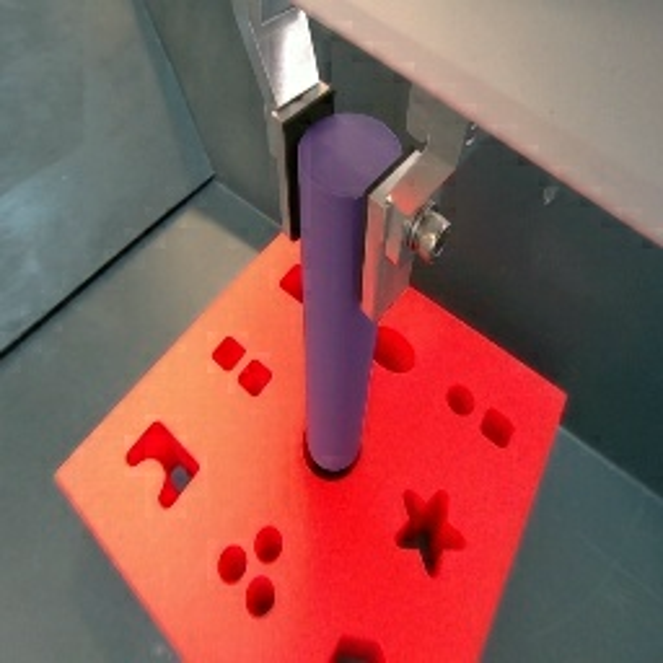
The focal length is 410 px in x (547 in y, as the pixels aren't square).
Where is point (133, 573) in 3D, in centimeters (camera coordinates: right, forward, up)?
(-10.0, 21.0, -9.5)

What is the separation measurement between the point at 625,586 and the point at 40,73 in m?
0.55

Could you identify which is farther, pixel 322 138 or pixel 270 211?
pixel 270 211

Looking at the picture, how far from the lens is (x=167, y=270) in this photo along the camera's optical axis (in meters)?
0.38

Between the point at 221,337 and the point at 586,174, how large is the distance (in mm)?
248

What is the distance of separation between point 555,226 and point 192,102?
14.10 inches

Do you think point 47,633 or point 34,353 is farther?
point 34,353

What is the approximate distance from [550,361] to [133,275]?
36.2cm

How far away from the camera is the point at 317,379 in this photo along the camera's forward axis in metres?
0.18

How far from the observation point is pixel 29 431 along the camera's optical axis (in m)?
0.30

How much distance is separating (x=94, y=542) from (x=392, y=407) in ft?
0.68

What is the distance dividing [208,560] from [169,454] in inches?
2.92

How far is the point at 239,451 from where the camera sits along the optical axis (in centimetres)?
24.3

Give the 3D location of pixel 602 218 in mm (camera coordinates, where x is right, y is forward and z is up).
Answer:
(165, 238, 50)

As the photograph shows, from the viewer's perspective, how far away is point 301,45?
0.13m

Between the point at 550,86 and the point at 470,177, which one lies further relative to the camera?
the point at 470,177

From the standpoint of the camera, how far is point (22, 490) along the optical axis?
0.923 feet

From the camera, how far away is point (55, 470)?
0.947 ft

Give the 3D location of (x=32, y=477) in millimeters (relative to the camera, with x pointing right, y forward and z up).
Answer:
(-208, 286, -79)

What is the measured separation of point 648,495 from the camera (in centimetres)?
28.3

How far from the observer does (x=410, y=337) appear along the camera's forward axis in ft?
0.94

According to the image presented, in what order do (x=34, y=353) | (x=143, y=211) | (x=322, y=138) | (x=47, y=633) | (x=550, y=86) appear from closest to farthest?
(x=550, y=86) → (x=322, y=138) → (x=47, y=633) → (x=34, y=353) → (x=143, y=211)

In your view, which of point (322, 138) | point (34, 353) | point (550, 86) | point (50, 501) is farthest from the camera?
point (34, 353)
